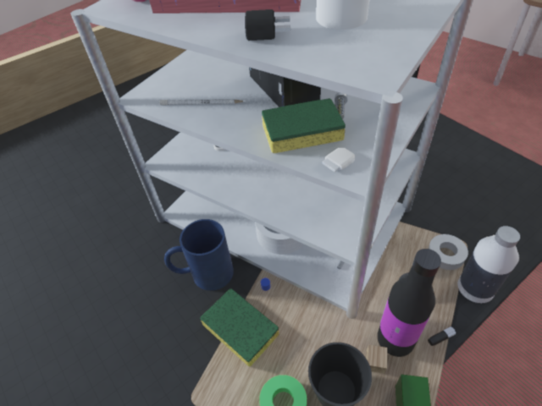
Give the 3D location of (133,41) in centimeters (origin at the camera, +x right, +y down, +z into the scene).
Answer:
(-39.6, -46.7, 118.6)

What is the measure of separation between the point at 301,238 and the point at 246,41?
295mm

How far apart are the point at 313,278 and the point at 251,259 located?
4.85 inches

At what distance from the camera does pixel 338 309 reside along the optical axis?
0.708 meters

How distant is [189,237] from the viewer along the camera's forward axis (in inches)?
28.42

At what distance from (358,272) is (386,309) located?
68 mm

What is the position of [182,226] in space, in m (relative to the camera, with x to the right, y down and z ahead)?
(-0.180, 0.047, 0.837)

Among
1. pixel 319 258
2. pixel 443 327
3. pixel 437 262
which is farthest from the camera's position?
pixel 319 258

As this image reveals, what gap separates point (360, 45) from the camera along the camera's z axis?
0.443m

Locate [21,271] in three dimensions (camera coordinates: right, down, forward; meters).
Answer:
(-0.485, 0.134, 0.802)

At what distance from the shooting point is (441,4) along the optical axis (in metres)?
0.496

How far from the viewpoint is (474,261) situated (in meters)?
0.653

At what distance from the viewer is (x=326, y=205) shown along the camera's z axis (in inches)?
26.20

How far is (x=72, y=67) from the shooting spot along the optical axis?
112.1cm

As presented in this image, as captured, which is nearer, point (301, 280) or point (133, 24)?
point (133, 24)

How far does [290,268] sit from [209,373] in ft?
0.742

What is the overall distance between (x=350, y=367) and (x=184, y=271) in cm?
32.7

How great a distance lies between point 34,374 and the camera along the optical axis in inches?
26.26

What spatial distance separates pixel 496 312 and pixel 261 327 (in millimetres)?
1068

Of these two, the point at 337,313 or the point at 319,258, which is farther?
the point at 319,258

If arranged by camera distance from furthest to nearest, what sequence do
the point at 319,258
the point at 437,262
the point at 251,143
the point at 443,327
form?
the point at 319,258, the point at 443,327, the point at 251,143, the point at 437,262

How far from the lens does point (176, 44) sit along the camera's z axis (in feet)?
1.587

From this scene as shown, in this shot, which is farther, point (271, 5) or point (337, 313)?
point (337, 313)
